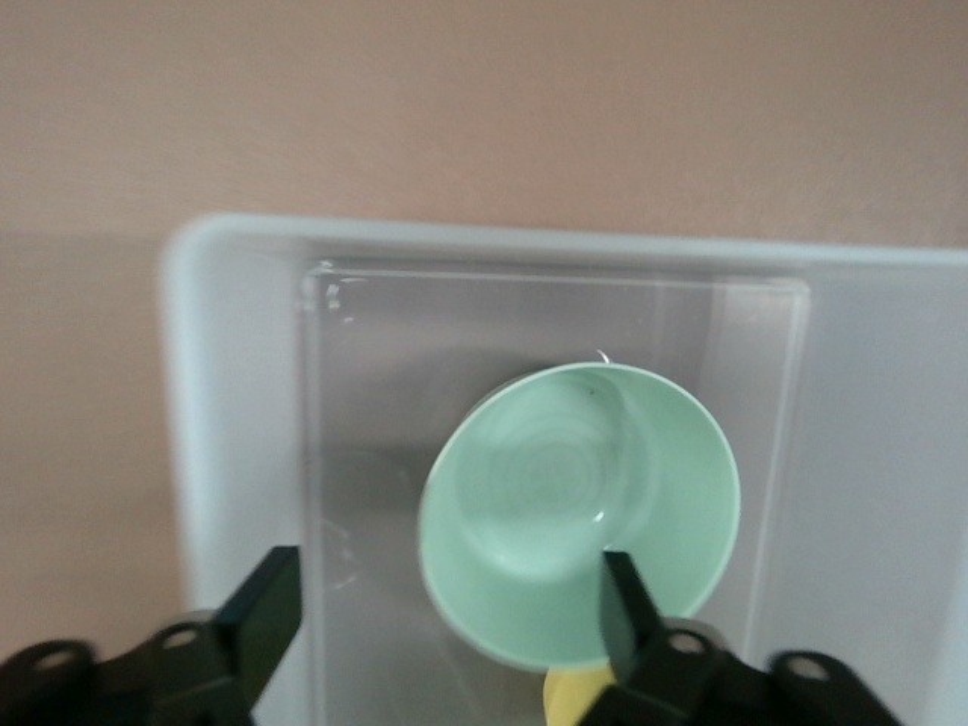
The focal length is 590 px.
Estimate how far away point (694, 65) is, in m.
0.239
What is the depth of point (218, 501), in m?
0.233
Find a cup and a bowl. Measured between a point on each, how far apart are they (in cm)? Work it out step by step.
Cup: pixel (573, 698), depth ≈ 24.9 cm
Bowl: pixel (583, 505), depth ≈ 27.0 cm
Gap in the image plane ≈ 7.8 cm
Depth gap = 27.0 − 24.9 = 2.1 cm
Total distance = √(gap in the image plane² + depth gap²) = √(7.8² + 2.1²) = 8.1 cm
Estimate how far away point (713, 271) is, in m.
0.256
